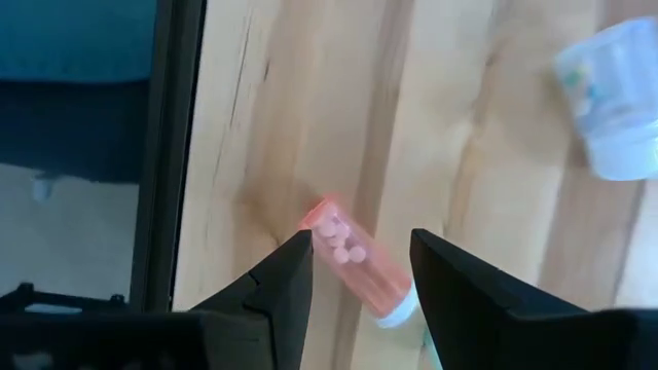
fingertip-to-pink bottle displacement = 1.0 cm to the right, 4.5 cm down and 4.0 cm forward
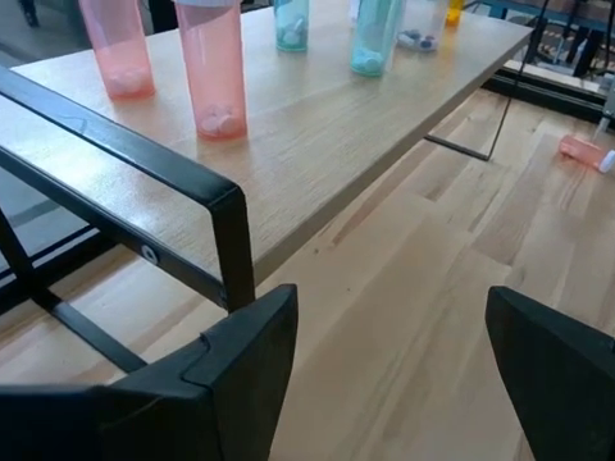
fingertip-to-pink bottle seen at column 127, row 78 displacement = 12.6 cm to the left, 5.8 cm up and 12.0 cm forward
